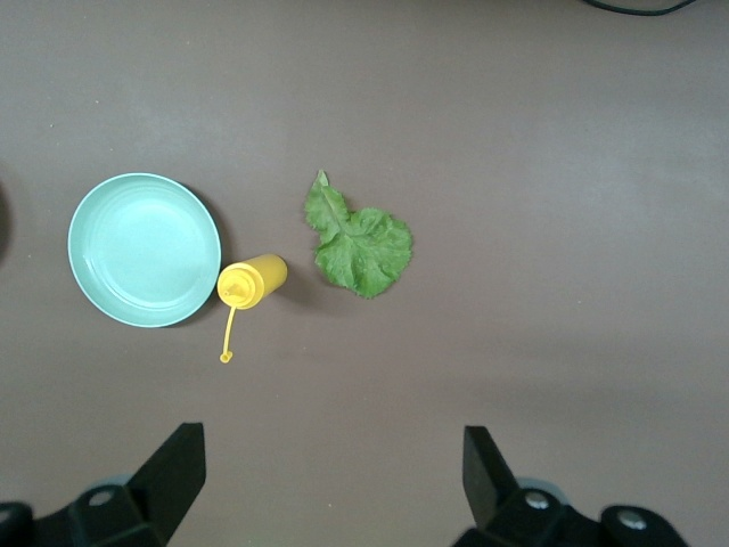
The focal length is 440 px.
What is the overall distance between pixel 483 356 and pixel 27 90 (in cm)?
68.5

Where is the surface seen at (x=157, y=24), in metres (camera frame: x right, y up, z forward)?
(-0.261, 0.312, 0.543)

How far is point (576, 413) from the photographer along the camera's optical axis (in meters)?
0.600

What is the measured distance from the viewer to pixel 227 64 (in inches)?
21.54

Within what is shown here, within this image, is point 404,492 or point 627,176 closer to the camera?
point 627,176

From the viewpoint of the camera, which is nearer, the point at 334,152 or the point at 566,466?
the point at 334,152

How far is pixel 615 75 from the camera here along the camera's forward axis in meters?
0.536

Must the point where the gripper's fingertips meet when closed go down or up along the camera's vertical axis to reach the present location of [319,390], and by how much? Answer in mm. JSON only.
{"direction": "down", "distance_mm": 98}

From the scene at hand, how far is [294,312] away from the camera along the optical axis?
23.28 inches

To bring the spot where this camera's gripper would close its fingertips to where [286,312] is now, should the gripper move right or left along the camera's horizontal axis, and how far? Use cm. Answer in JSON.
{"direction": "left", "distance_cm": 9.8}

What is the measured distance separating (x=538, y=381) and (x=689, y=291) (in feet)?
0.749

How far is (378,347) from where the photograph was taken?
0.595m

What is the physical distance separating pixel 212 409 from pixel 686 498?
67.6 centimetres

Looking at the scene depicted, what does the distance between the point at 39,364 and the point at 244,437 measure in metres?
0.305

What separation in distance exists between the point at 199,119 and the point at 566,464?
2.224 ft

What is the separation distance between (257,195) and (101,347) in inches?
12.06

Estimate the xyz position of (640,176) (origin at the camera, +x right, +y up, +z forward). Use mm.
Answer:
(346, 126, 553)

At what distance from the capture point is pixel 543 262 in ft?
1.878

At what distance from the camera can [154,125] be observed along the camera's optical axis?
561 mm

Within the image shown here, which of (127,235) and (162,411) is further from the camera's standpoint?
(162,411)

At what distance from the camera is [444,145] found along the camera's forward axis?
1.818 ft

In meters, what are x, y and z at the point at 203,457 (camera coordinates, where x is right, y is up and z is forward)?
(-0.057, -0.064, 0.153)

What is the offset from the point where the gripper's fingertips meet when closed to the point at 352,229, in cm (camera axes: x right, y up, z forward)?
(-0.8, 11.8, 39.6)

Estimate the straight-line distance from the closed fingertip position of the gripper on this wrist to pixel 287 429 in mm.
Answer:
488

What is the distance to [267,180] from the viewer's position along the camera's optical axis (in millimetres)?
567
